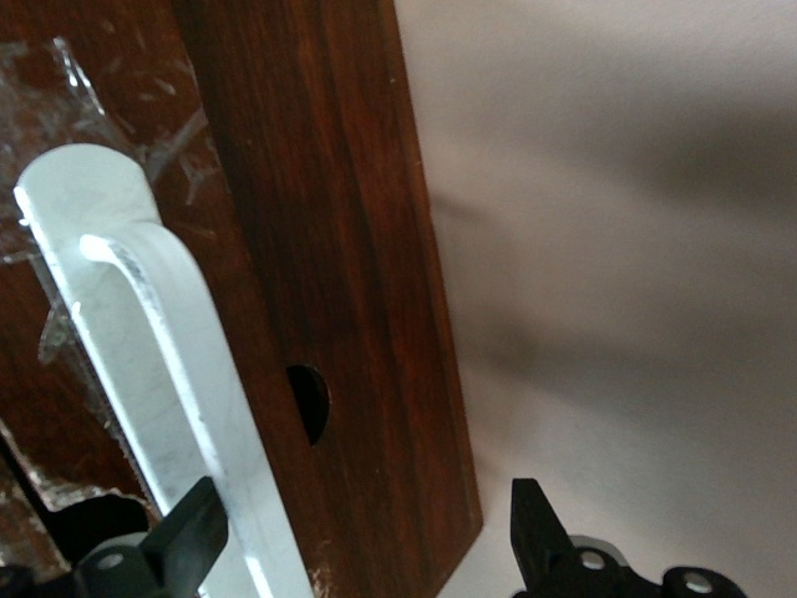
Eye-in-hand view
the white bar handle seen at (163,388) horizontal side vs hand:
Left
